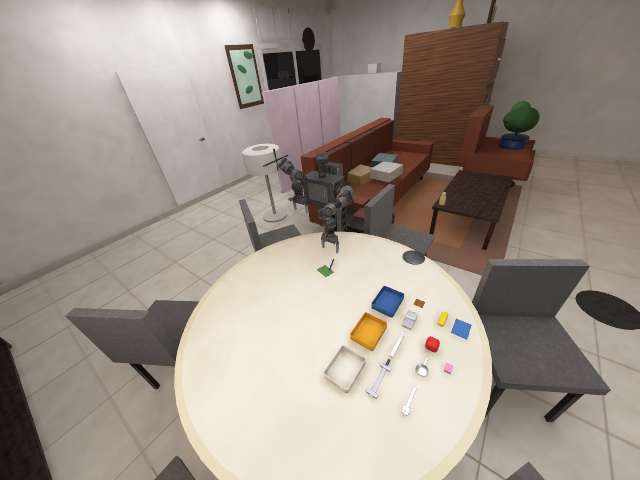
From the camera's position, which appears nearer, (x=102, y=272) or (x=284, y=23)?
(x=102, y=272)

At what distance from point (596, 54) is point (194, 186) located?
7.341 metres

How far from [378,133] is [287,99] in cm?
163.5

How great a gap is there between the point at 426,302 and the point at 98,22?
4976 mm

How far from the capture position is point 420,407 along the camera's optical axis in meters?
1.109

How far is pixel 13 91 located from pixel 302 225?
143.42 inches

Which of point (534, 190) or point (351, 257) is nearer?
point (351, 257)

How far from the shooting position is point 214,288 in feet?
5.990

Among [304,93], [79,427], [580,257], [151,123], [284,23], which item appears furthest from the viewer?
[284,23]

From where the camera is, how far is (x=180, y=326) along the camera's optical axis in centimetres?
188.2

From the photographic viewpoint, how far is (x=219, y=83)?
4.670 m

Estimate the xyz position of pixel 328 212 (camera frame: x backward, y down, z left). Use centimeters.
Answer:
(-166.1, -17.9, -5.5)

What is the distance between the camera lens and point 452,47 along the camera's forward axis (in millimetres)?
4312

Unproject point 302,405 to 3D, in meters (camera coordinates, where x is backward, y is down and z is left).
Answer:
(-1.157, 0.752, 0.080)

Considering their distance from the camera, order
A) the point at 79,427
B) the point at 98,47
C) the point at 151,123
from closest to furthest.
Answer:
1. the point at 79,427
2. the point at 98,47
3. the point at 151,123

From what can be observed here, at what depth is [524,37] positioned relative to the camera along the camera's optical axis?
4.672 m

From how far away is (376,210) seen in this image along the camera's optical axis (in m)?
2.290

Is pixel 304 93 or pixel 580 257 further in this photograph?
pixel 304 93

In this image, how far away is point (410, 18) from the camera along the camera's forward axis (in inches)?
216.50

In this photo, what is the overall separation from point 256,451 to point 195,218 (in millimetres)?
4027

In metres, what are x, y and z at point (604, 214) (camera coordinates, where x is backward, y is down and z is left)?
(-3.429, -0.343, -3.832)

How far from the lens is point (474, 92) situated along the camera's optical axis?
444.4 cm

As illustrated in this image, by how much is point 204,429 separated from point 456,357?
1222 millimetres
